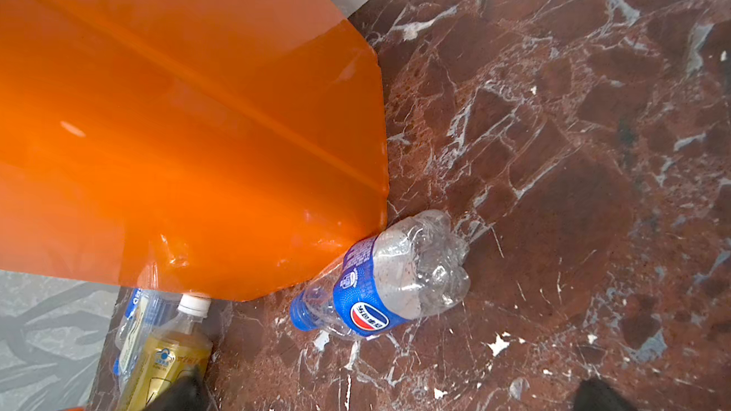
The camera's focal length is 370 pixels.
### Along the approach direction, how far must the gripper still advance to reach the blue-labelled bottle at x=399, y=278, in inches? Leave out the unit.
4.7

### How far from the tips of my gripper is the yellow-labelled bottle at x=176, y=350, in inches? Leave out the unit.
14.5

